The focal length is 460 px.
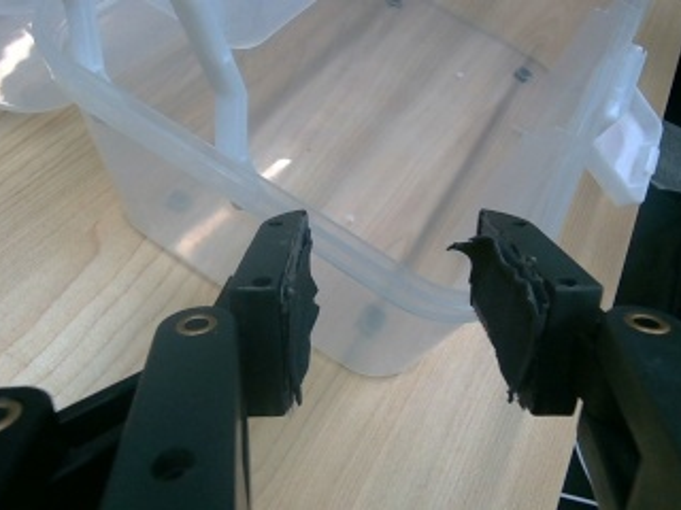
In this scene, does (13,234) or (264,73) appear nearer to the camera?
(13,234)

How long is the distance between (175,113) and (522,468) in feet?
0.874

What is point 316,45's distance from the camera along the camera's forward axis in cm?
32.9

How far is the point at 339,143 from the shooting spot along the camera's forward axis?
288mm

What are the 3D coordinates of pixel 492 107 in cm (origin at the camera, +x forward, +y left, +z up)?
(33.2, -11.1, 10.8)

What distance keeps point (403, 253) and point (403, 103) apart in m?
0.121

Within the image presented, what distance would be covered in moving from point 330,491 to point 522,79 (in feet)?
1.059

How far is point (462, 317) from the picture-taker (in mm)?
138

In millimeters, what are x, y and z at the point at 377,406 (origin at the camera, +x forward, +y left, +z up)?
(213, -18, -70)

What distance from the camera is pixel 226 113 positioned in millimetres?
140

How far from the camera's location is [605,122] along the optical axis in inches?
7.67

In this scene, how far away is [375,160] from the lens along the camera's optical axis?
0.938 feet

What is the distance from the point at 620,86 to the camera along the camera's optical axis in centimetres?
20.5

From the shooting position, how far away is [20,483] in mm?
54

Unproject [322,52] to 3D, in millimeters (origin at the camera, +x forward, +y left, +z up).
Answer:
(327, 12, 144)

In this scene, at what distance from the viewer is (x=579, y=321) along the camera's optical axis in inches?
3.06

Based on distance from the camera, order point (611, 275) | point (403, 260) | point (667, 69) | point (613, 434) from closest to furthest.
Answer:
point (613, 434) < point (403, 260) < point (611, 275) < point (667, 69)

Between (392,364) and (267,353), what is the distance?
132 mm

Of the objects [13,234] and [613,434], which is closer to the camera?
[613,434]

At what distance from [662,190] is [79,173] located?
0.488 metres

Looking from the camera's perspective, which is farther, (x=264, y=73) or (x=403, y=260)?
(x=264, y=73)

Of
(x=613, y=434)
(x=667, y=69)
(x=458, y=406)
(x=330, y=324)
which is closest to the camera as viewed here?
(x=613, y=434)

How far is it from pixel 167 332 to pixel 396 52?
32.3 centimetres
